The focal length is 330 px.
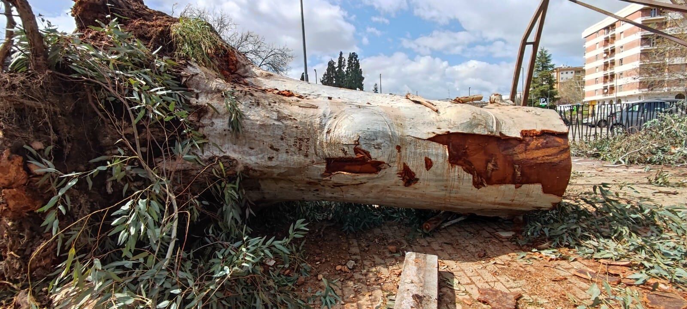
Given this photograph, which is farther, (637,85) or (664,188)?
(637,85)

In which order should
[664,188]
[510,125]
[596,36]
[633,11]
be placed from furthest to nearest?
[596,36]
[633,11]
[664,188]
[510,125]

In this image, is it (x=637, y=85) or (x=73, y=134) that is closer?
(x=73, y=134)

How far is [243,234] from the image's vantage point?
7.02ft

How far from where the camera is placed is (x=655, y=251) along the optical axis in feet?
7.89

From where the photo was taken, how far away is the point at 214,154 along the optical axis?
7.80ft

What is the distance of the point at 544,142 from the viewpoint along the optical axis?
8.91 feet

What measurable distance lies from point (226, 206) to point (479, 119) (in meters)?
2.07

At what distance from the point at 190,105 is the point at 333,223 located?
179 centimetres

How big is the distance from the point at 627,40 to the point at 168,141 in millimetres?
64066

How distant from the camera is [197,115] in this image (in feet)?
7.83

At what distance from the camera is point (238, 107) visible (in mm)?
2469

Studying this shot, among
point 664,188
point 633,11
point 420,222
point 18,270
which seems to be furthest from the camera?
point 633,11

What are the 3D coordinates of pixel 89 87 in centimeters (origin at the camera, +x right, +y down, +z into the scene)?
(-162, -43, 210)

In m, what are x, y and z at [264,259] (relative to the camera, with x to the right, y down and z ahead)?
(-0.58, 0.78, 2.45)

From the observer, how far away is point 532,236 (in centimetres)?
293

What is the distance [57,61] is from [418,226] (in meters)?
3.07

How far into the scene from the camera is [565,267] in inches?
96.4

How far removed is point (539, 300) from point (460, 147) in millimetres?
1172

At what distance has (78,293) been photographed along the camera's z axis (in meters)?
1.66

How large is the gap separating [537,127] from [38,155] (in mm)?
3464

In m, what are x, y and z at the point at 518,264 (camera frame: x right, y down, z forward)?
(1.36, 0.86, 2.56)

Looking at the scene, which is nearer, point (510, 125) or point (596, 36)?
point (510, 125)
